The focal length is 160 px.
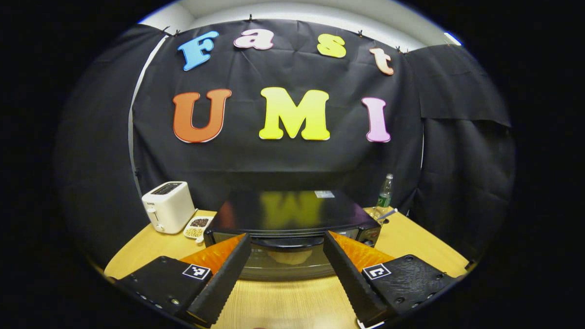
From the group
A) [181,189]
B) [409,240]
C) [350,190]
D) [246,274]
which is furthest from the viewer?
[350,190]

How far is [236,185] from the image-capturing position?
64.2 centimetres

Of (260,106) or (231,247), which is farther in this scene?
(260,106)

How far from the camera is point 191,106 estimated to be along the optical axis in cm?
56.5

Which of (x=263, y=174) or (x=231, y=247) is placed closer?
(x=231, y=247)

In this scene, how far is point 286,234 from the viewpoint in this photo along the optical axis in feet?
0.672

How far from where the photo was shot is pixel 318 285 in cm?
23.3

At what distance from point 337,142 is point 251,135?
0.383m

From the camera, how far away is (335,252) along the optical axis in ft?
0.337

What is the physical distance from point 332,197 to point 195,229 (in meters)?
0.426

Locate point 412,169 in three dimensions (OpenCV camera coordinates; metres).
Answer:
(0.705, 0.023, 0.719)

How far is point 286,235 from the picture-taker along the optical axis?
8.06 inches

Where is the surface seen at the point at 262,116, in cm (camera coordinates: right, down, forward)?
(-12.6, -23.2, 62.8)

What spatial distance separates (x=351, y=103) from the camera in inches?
26.66

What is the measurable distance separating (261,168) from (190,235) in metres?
0.413

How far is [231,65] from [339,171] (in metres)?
0.783

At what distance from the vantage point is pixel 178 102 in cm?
54.5

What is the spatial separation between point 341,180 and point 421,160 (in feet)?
1.878

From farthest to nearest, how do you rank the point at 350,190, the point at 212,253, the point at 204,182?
the point at 350,190, the point at 204,182, the point at 212,253

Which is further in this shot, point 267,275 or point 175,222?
point 175,222

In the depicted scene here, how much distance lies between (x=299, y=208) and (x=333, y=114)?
55.4 cm

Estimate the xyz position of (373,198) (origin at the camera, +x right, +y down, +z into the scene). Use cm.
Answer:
(44.8, 20.6, 76.0)

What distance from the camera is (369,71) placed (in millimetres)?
666
